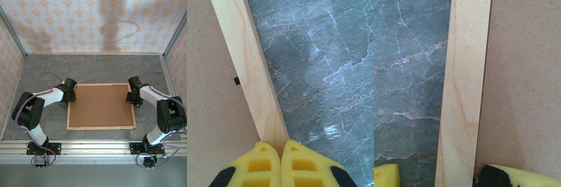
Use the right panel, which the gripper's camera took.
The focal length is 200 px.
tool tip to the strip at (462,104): 1.5 inches
